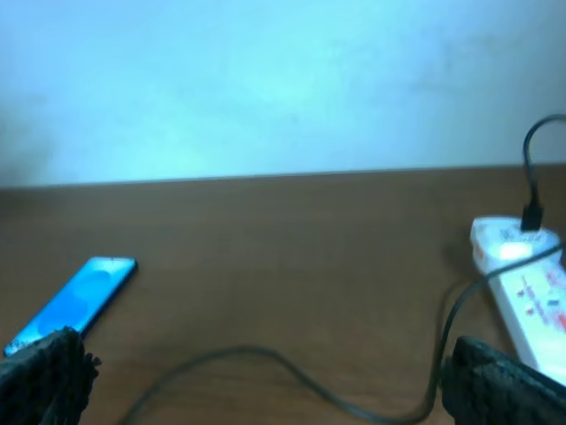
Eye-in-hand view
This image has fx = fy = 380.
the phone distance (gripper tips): 16 in
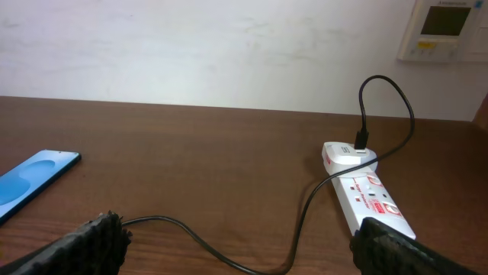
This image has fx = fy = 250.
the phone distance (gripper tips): 16 in
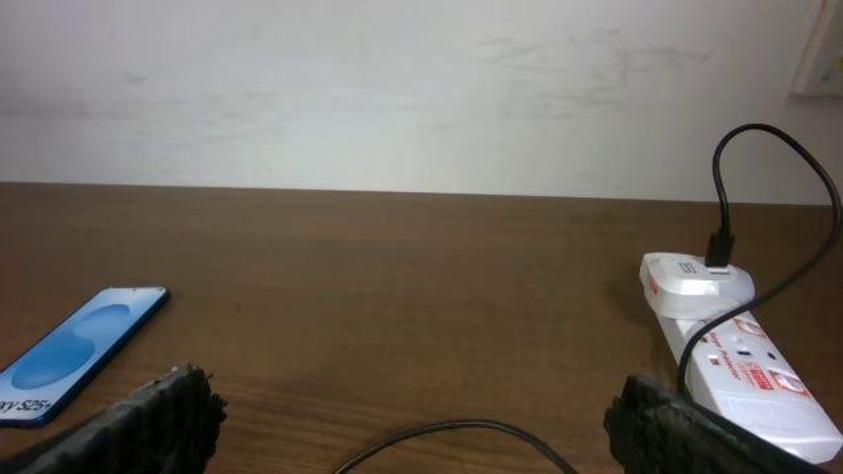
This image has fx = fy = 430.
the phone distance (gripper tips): 15 in
